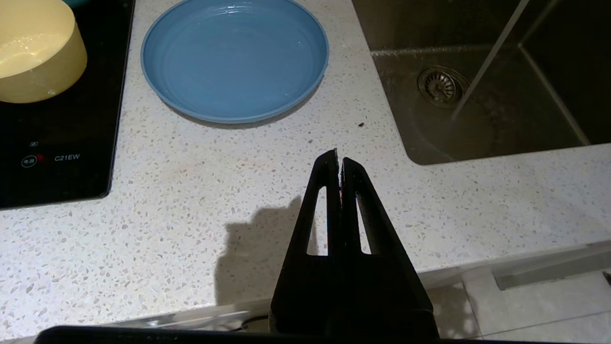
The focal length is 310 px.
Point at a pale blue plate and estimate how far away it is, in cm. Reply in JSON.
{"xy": [234, 58], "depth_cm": 36.4}
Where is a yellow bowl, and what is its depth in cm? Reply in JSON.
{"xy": [36, 52], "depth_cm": 34.5}
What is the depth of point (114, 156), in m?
0.302
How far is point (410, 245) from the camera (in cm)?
28.0
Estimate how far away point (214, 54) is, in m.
0.364
